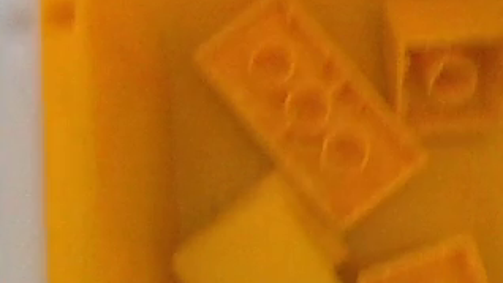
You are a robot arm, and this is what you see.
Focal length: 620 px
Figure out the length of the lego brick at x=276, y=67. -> Probably 2.5 inches.
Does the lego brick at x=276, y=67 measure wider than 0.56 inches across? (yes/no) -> yes
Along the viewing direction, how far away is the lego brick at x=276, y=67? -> Around 6.6 inches.
